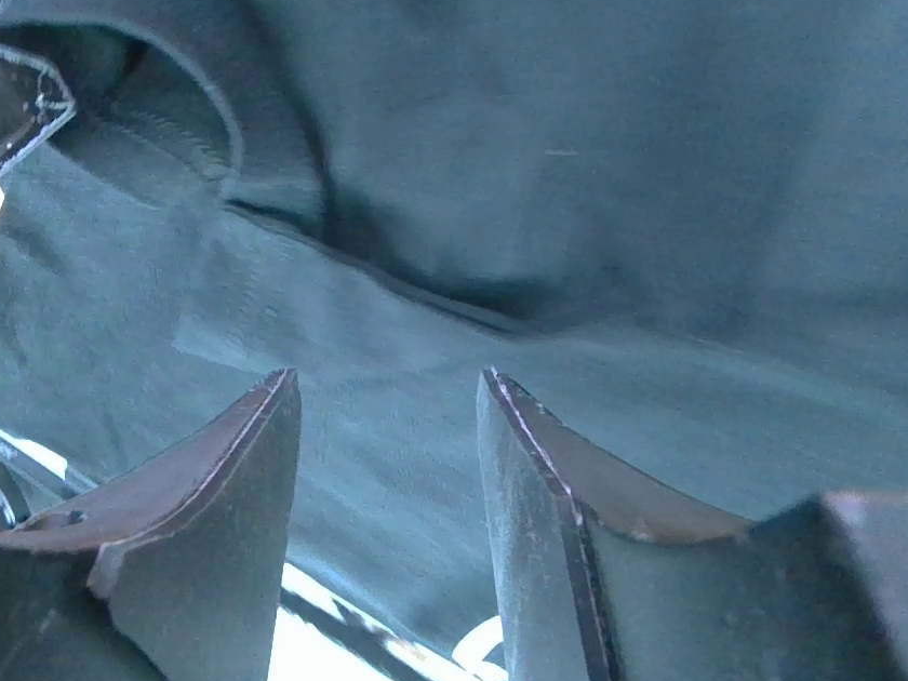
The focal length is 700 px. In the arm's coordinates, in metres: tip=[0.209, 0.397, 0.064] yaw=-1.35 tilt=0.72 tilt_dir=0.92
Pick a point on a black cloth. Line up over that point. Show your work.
Black cloth: at (664, 168)
Spot straight below the gripper: (451, 338)
Offset right in the picture ≈ 0.047 m
Offset up in the picture ≈ 0.047 m
Picture right, in the arm's axes = (cos(yaw), sin(yaw)) = (cos(-1.35), sin(-1.35)) = (0.219, -0.976)
Picture up, in the arm's axes = (-sin(yaw), cos(yaw)) = (0.976, 0.219)
Move = offset right × picture right + offset up × picture up = 0.047 × (0.219, -0.976) + 0.047 × (0.976, 0.219) = (0.056, -0.036) m
New position = tip + move = (0.209, 0.397) + (0.056, -0.036) = (0.265, 0.361) m
Length of the move = √(0.056² + (-0.036)²) = 0.067 m
Already lined up (within 0.02 m)? 0.067 ≥ 0.02, so no
